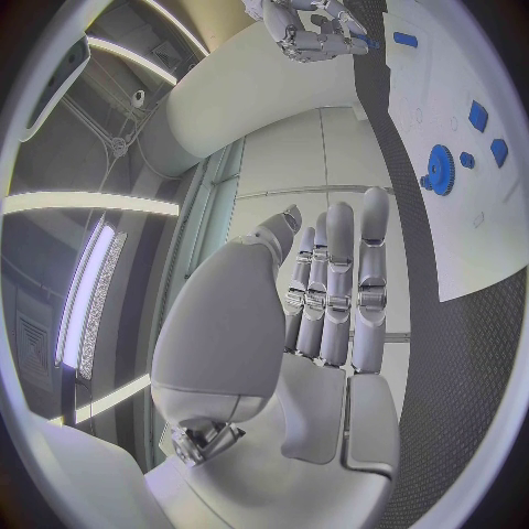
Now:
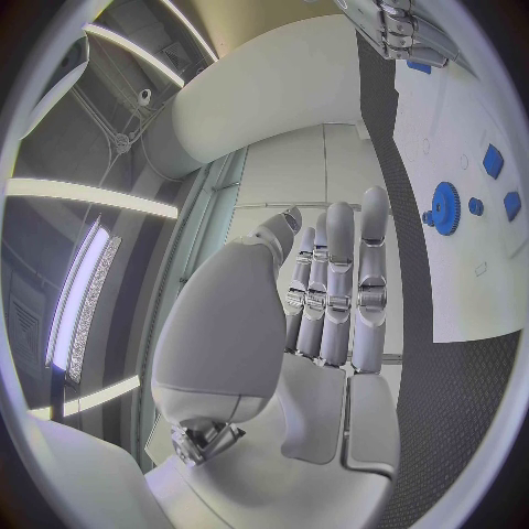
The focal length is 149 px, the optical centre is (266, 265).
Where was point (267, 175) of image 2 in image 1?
[266, 164]
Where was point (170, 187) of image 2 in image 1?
[169, 185]
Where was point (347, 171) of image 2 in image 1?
[346, 153]
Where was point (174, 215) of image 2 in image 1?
[175, 212]
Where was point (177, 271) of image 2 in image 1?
[182, 268]
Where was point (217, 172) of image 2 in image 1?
[216, 165]
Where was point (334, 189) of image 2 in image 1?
[334, 172]
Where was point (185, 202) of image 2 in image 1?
[185, 198]
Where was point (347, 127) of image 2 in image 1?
[344, 109]
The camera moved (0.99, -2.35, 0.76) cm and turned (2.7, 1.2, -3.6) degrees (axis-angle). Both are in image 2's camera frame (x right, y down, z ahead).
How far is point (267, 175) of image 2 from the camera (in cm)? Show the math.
Match in image 1: (266, 164)
Lens distortion: too large to triangulate
Estimated depth ≈ 141.4 cm
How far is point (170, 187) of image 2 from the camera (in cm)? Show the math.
Match in image 1: (169, 185)
Lens distortion: too large to triangulate
Estimated depth ≈ 175.1 cm
